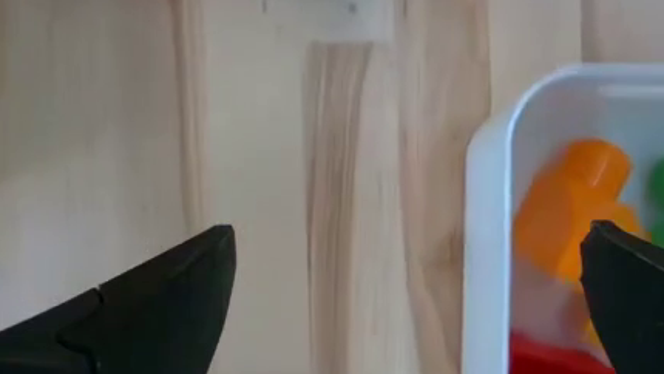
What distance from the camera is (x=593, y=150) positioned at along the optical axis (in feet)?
0.65

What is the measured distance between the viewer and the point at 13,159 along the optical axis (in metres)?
0.23

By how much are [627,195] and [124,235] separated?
23.4 cm

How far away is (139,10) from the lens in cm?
22.6

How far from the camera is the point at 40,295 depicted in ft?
0.79

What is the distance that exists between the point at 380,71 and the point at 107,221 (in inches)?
5.62

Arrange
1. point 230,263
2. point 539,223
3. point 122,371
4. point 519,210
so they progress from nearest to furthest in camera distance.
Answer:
point 122,371, point 230,263, point 539,223, point 519,210

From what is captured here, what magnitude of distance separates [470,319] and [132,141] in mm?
172

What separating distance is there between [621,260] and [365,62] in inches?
6.25

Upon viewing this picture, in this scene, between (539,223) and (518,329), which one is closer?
(539,223)

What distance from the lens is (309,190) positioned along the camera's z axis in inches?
9.11

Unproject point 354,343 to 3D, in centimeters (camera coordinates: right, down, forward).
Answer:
(1.1, 7.3, 23.7)

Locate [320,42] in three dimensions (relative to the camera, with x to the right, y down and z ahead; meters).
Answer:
(-0.005, -0.066, 0.225)

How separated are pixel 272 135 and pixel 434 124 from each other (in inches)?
2.93

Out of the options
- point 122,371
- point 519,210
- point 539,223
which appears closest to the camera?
point 122,371

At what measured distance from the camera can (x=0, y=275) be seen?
0.24 meters

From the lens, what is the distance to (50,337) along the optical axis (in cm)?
6.3

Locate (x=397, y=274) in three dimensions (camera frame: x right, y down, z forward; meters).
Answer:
(0.031, 0.040, 0.234)

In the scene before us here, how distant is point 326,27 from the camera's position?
224 mm

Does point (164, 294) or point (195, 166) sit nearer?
point (164, 294)

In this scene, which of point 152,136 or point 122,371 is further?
point 152,136

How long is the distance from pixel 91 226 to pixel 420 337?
16.0 cm

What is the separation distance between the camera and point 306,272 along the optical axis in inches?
9.24
